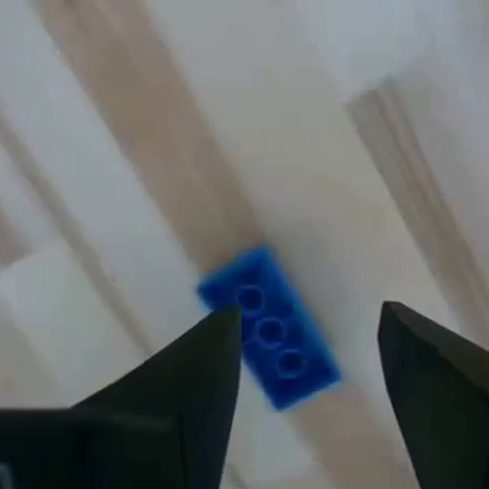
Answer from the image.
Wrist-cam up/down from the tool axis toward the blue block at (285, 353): down
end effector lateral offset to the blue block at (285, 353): 0.3 cm left
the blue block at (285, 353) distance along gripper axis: 6.4 cm
